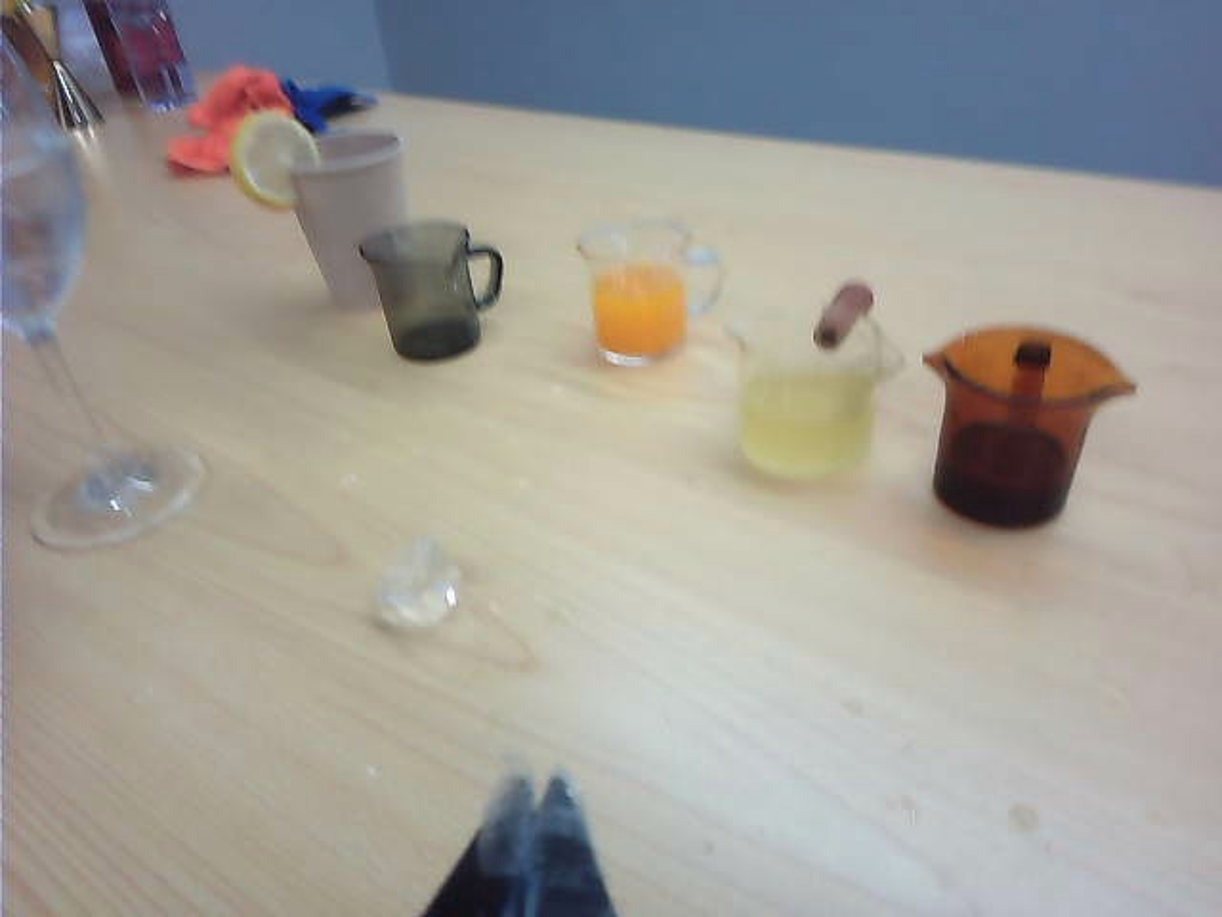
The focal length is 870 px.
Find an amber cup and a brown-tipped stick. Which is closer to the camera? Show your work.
Amber cup: at (1012, 426), depth ≈ 31.2 cm
Brown-tipped stick: at (841, 316), depth ≈ 39.7 cm
Comparison: 31.2 < 39.7
Answer: amber cup
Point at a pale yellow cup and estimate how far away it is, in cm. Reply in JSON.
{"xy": [802, 400], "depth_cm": 36.1}
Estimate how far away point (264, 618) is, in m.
0.329
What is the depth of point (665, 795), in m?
0.258
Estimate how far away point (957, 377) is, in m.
0.317
